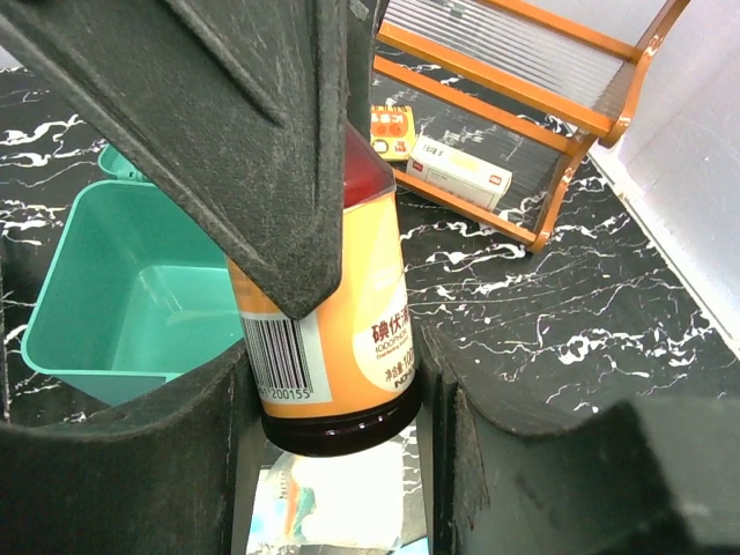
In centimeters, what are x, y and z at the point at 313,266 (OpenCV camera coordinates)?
(-1.1, -0.3, 8.8)

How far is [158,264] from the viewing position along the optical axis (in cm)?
45.2

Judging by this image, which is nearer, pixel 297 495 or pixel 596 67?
pixel 297 495

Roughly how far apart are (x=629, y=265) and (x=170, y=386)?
569 millimetres

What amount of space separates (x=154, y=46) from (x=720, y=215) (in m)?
0.61

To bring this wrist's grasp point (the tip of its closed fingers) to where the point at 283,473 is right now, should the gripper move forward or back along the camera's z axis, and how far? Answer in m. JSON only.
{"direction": "forward", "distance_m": 0.221}

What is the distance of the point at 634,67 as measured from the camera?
0.43m

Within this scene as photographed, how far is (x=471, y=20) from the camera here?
0.47 meters

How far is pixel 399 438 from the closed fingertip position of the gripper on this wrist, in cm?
29.3

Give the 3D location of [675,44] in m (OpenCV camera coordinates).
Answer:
(0.343, -0.267, 0.506)

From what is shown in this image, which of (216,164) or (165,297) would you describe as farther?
(165,297)

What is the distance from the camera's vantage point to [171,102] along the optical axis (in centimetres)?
7.9

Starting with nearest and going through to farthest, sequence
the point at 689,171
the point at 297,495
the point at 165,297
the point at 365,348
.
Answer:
1. the point at 365,348
2. the point at 297,495
3. the point at 165,297
4. the point at 689,171

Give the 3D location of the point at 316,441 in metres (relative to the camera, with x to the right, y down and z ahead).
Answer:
(-0.013, 0.037, 0.106)

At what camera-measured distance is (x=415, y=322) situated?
468 mm

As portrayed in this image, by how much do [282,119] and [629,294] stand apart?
539mm

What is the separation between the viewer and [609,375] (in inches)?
18.40

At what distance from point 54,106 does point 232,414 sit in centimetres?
62.1

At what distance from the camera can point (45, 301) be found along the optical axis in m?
0.31

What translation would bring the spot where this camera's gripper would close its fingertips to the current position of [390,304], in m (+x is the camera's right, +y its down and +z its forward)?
(0.013, -0.011, -0.044)

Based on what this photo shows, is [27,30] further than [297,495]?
No

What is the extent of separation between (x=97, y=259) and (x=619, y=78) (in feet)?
1.71

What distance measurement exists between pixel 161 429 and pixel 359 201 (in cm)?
5.6

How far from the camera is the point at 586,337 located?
0.48m

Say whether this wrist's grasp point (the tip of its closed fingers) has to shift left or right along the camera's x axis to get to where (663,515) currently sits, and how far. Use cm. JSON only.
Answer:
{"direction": "right", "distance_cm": 2.9}

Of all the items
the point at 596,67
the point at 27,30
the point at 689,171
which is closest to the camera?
the point at 27,30

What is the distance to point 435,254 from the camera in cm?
51.0
